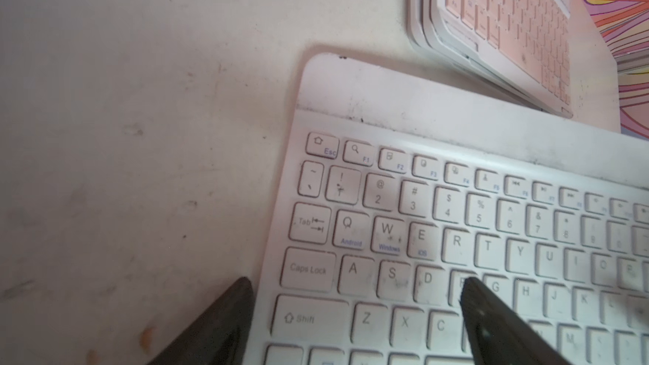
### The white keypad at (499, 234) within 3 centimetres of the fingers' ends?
no

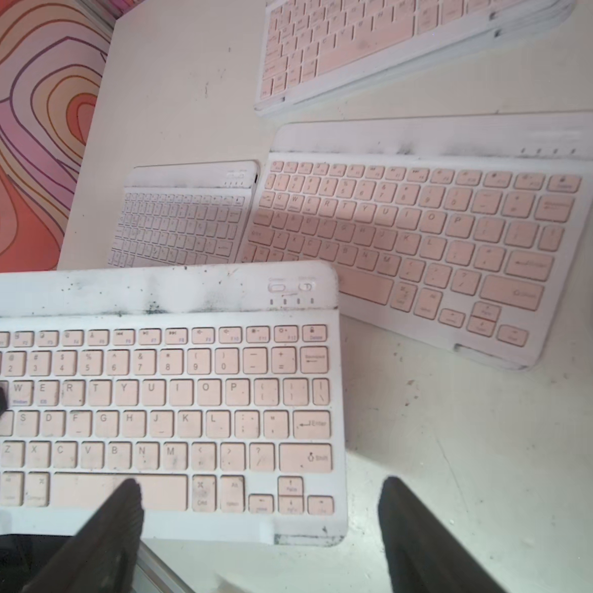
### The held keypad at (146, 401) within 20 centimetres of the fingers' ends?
yes

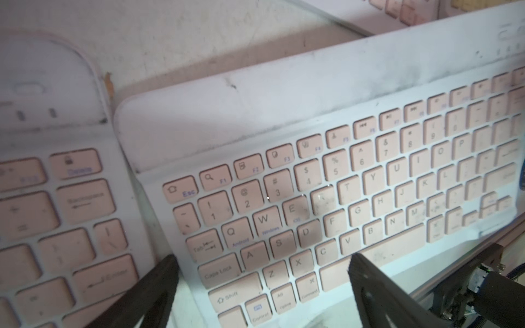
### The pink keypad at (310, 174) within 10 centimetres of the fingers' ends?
yes

